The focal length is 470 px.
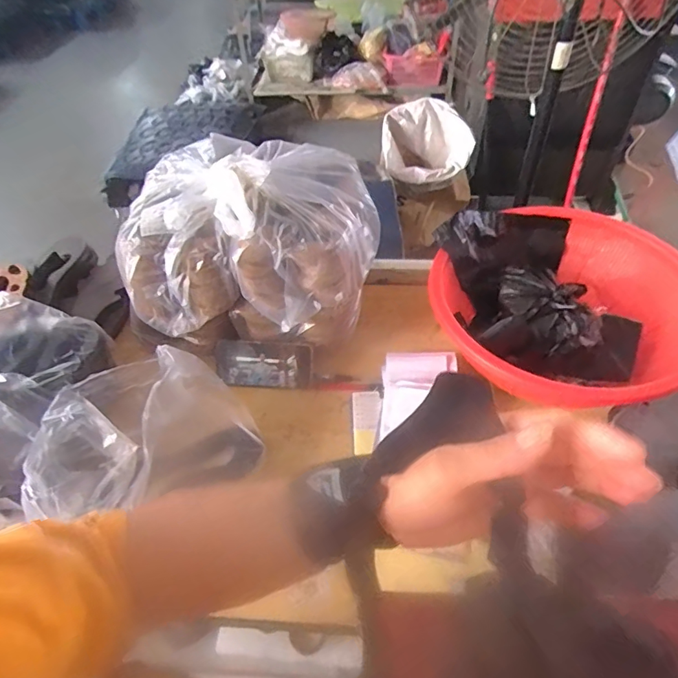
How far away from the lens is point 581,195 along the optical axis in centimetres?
224.6

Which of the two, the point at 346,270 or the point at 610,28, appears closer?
the point at 346,270

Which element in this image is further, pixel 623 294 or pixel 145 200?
pixel 623 294

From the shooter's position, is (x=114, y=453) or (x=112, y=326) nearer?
(x=114, y=453)

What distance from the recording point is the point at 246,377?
0.80 meters

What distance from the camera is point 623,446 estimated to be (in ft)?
0.64

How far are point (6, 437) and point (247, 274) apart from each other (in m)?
0.40

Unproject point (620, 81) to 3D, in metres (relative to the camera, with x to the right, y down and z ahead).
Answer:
(1.079, -0.987, 1.813)

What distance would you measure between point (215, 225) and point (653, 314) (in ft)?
2.39

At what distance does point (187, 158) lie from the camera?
2.686 ft

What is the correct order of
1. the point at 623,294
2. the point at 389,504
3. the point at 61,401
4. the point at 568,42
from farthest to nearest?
the point at 568,42
the point at 623,294
the point at 61,401
the point at 389,504

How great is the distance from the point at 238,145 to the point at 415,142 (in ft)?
4.76

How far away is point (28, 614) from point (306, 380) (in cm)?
57.8

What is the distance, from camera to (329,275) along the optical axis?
2.393ft

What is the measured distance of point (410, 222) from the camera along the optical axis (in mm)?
2146

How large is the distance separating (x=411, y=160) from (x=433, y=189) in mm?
227

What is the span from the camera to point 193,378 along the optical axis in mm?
681

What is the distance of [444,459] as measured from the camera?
22.3 centimetres

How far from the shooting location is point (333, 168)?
81.2 centimetres

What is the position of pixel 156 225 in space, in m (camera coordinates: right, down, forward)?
(-0.271, -0.168, 0.702)

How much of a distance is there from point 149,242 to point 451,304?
19.62 inches

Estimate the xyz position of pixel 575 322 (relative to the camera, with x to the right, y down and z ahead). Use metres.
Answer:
(0.358, -0.025, 0.717)

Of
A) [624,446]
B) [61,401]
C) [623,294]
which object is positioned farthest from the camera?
[623,294]
